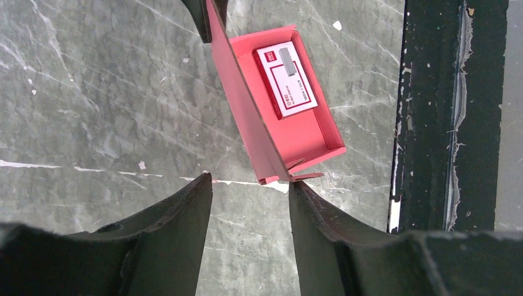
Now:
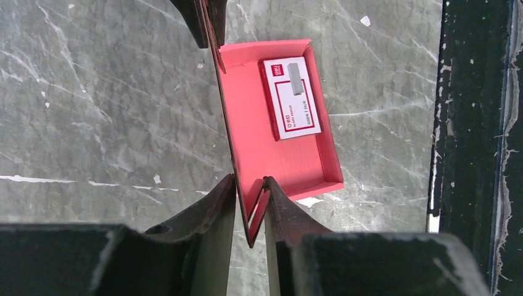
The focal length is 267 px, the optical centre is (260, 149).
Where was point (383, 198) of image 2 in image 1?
[351, 185]
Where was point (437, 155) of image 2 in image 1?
[399, 147]
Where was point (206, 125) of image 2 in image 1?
[190, 115]
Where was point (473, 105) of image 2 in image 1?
[429, 103]
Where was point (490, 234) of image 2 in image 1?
[443, 217]
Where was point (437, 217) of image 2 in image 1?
[398, 203]
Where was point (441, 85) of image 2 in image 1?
[403, 85]
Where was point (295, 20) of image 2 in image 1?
[274, 22]
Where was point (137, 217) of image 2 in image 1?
[121, 202]
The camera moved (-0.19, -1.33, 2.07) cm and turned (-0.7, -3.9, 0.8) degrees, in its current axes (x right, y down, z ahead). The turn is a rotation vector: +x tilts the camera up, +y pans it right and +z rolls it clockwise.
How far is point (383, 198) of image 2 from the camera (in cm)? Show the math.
In image 1: (351, 185)
Lens distortion: small
Without the rotation = (351, 185) rotated by (0.7, 3.9, -0.8) degrees = (372, 181)
Disparity in y = 181 - 198 = -17 px
Pixels from centre = 181 - 149 = 32 px
Depth = (focal length * move down - pixels from centre * move ahead) / disparity = (267 * (-1.33) - 32 * 2.07) / (-17) = (-355.11 - 66.24) / (-17) = -421.35 / (-17) = 24.8 cm
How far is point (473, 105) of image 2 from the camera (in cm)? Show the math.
In image 1: (429, 103)
Lens distortion: small
Without the rotation = (429, 103) rotated by (0.7, 3.9, -0.8) degrees = (455, 95)
Disparity in x = 455 - 473 = -18 px
Pixels from centre = 455 - 260 = 195 px
Depth = (focal length * move right - pixels from centre * move ahead) / disparity = (267 * (-0.19) - 195 * 2.07) / (-18) = (-50.73 - 403.65) / (-18) = -454.38 / (-18) = 25.2 cm
